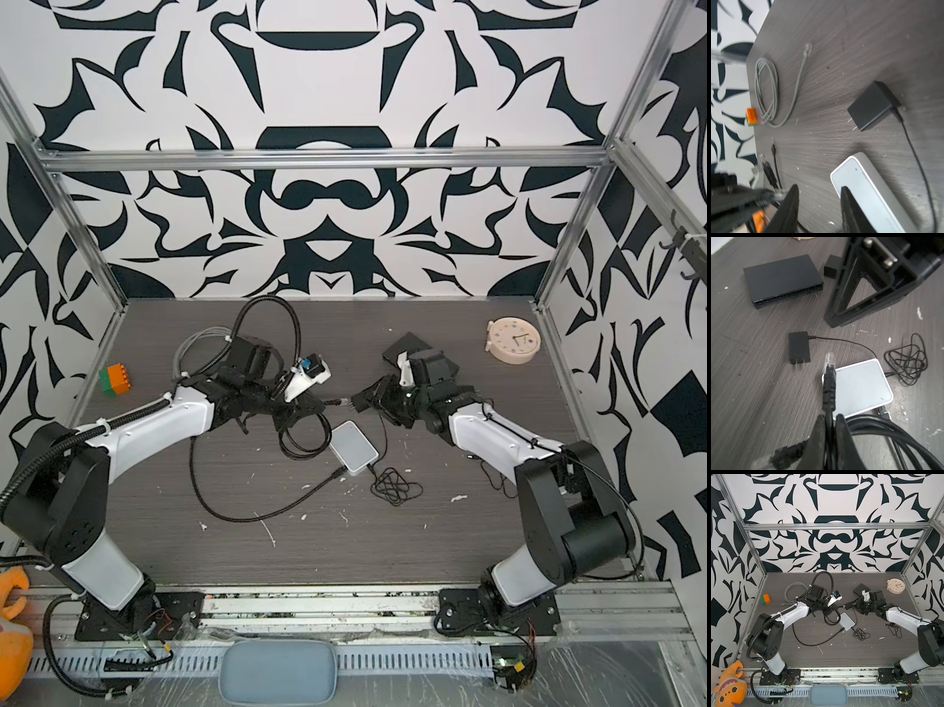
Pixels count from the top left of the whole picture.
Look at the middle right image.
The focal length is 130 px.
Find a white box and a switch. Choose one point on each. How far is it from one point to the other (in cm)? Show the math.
White box: at (860, 386), depth ≈ 21.0 cm
Switch: at (780, 277), depth ≈ 29.6 cm
Difference across the image ≈ 26.4 cm
Depth difference = 29.6 - 21.0 = 8.6 cm
Distance = √(difference across the image² + depth difference²) = √(26.4² + 8.6²) = 27.8 cm
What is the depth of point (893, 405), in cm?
22.2
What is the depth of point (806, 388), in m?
0.224
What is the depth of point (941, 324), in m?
0.302
